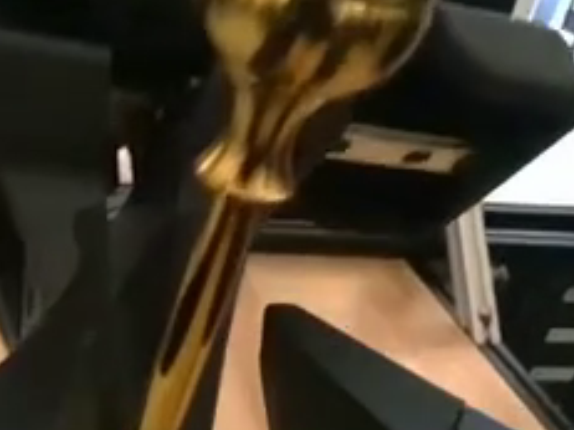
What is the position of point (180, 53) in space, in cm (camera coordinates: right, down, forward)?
(-1.9, -2.9, 14.4)

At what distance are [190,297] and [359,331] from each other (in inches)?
19.58

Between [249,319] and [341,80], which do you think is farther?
[249,319]

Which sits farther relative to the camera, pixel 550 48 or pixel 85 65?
pixel 550 48

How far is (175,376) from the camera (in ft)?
0.362

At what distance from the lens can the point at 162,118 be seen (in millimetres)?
146

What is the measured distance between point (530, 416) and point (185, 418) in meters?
0.474

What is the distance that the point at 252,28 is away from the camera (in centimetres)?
8.1

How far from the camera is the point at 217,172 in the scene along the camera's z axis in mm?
94

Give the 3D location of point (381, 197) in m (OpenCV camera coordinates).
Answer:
(0.020, -0.004, 0.193)

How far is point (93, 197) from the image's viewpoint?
133mm

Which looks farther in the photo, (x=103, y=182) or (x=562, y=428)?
(x=562, y=428)

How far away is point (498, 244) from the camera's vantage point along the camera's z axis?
0.741m

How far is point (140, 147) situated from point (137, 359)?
0.045 meters

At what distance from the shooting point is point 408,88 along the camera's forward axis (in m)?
0.165

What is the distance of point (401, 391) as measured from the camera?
82 mm

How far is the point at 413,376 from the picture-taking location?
0.087 m

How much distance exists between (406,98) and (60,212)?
2.90 inches

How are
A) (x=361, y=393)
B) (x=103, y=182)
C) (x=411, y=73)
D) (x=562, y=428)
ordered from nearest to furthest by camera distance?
(x=361, y=393) < (x=103, y=182) < (x=411, y=73) < (x=562, y=428)

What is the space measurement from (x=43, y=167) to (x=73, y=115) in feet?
0.035

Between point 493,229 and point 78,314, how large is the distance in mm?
684

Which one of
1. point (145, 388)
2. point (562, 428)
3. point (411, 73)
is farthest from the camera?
point (562, 428)

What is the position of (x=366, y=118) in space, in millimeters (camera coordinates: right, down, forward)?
(15, -19, 169)
